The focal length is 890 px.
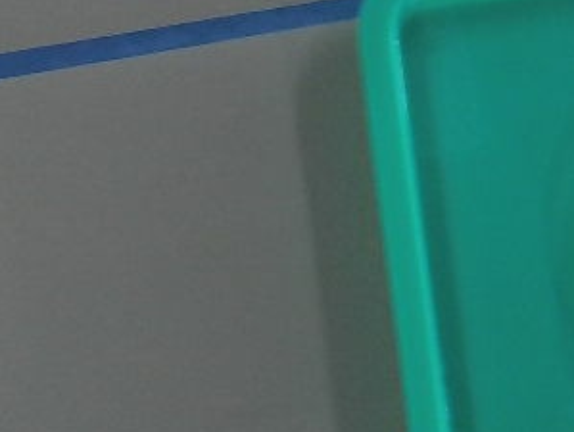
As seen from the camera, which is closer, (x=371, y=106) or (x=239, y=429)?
(x=371, y=106)

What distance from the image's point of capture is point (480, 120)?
0.377 metres

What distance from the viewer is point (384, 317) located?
1.227 feet

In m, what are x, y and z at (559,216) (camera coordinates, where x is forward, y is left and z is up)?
(0.387, -0.113, 0.000)

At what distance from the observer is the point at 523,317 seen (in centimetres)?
38.6

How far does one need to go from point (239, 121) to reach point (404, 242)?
8.0 cm

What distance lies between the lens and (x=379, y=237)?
0.371 metres

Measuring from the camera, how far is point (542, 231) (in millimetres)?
385

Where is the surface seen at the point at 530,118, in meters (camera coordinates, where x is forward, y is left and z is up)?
(0.382, -0.101, 0.041)

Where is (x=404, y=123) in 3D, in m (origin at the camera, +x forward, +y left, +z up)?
(0.339, -0.044, 0.035)

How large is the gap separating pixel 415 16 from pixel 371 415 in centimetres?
16.5

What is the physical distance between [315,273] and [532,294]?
9.3cm

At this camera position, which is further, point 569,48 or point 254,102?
point 569,48

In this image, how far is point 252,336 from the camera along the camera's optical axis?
0.363 meters

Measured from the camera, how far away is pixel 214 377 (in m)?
0.361

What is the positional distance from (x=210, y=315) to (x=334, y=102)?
0.100 m

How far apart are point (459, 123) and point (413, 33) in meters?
0.042

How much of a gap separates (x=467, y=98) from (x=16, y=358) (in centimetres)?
21.0

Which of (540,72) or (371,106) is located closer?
(371,106)

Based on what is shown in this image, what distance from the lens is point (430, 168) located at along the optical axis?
1.226 ft

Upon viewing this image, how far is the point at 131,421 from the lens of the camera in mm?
355
